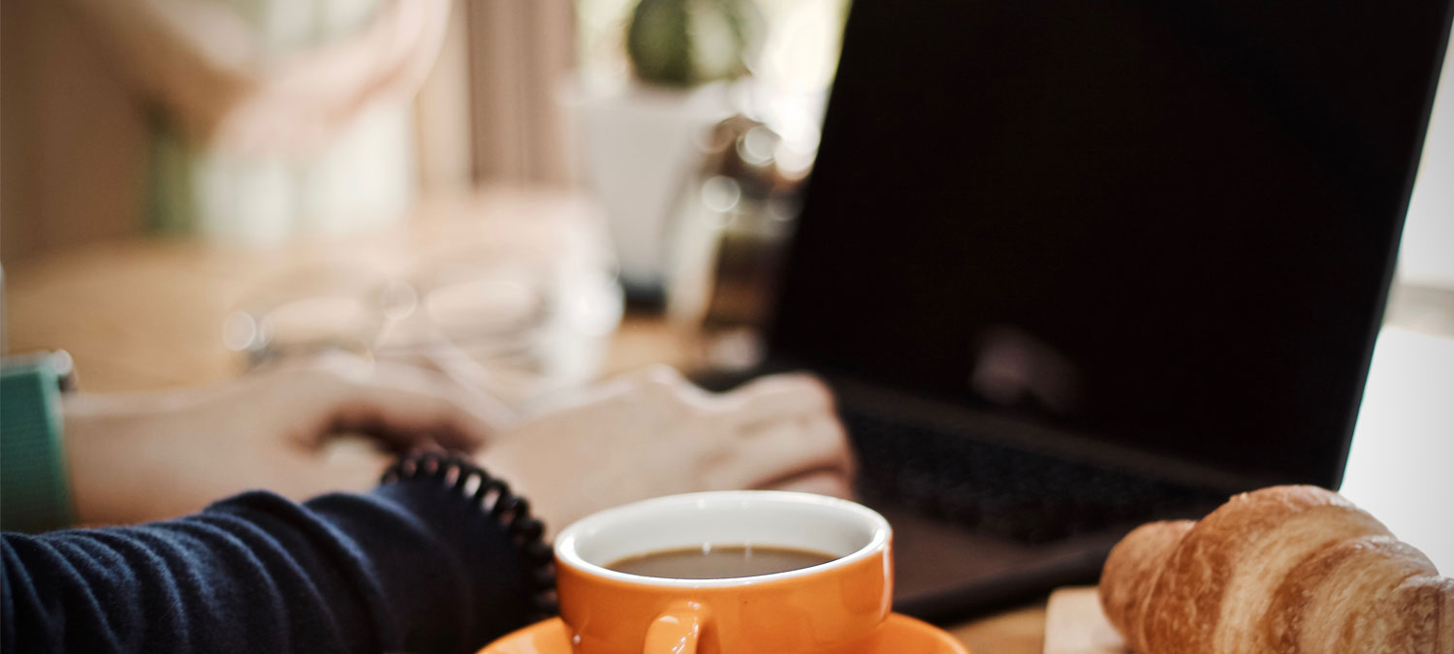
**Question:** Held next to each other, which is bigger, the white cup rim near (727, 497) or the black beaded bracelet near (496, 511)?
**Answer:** The white cup rim, in real size.

